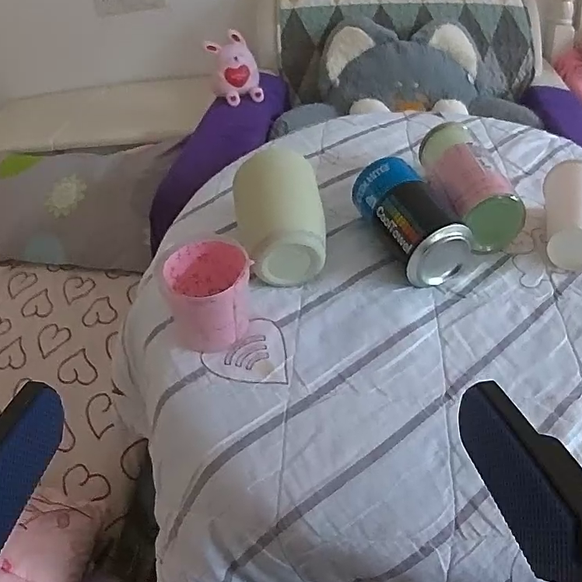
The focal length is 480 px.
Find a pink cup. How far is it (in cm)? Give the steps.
Location: (205, 278)
Edge pixels: (205, 240), (205, 352)
Size in pixels = 352 - 240 = 112 px
Actual size ~ 8.3 cm
Distance from the camera = focal length * actual size / size in pixels = 480 * 8.3 / 112 = 35.6 cm
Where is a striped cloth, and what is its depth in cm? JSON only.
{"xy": [317, 489], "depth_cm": 26.6}
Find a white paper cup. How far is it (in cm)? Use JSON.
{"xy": [577, 190], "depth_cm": 35.8}
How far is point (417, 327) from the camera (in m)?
0.350
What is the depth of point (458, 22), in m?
1.016
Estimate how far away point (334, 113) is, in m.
1.054
